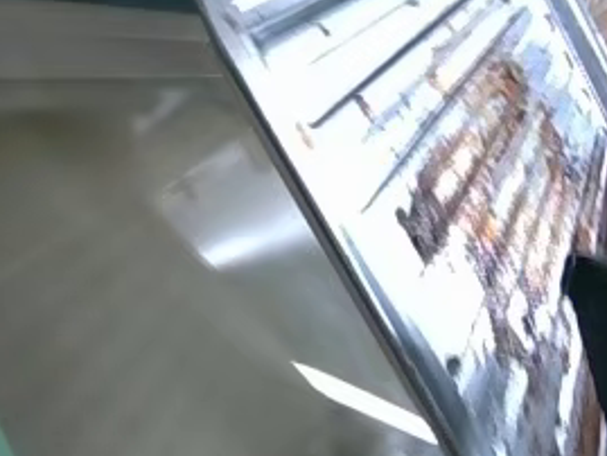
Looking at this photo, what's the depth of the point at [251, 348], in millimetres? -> 251 mm
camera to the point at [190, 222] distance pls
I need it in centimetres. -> 25.6 cm
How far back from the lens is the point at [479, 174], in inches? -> 7.0 in
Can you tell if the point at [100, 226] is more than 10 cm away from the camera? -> yes
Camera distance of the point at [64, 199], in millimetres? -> 216 mm
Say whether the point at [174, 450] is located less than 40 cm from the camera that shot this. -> yes
